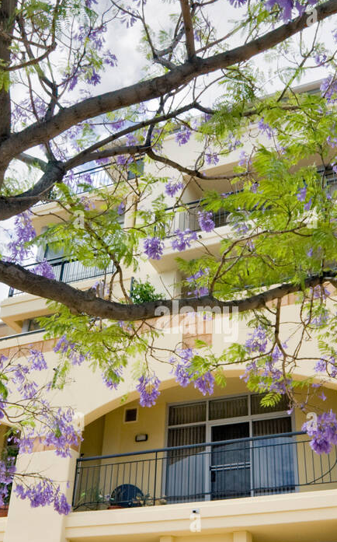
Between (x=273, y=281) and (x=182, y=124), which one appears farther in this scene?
(x=182, y=124)

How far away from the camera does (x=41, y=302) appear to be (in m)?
12.9

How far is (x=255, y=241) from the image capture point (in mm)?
4522

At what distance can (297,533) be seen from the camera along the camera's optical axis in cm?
899

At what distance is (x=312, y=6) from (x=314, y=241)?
4.42 ft

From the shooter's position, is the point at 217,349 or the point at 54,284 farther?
the point at 217,349

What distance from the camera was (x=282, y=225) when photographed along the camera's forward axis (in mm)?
4355

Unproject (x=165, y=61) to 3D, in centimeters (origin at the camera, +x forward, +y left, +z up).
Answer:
(491, 2, 149)

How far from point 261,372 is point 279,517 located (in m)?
3.78

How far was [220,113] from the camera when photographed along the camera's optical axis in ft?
15.4

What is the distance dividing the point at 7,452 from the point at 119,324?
708cm

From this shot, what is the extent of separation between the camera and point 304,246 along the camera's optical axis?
419cm

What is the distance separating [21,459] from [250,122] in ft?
24.5

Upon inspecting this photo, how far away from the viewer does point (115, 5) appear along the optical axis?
5331 mm

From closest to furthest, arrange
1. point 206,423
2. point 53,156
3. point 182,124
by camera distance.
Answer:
point 53,156 → point 182,124 → point 206,423

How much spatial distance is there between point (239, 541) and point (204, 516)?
68cm

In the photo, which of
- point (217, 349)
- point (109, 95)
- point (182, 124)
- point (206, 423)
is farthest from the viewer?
point (206, 423)

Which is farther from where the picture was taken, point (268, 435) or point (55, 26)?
point (268, 435)

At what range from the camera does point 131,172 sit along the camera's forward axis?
6411mm

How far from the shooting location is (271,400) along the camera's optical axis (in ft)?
18.9

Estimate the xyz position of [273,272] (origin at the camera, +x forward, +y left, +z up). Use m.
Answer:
(4.37, -0.71, -0.02)

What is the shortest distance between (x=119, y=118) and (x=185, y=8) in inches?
77.2

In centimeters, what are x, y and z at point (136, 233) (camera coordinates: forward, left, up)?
(558, 27, 30)
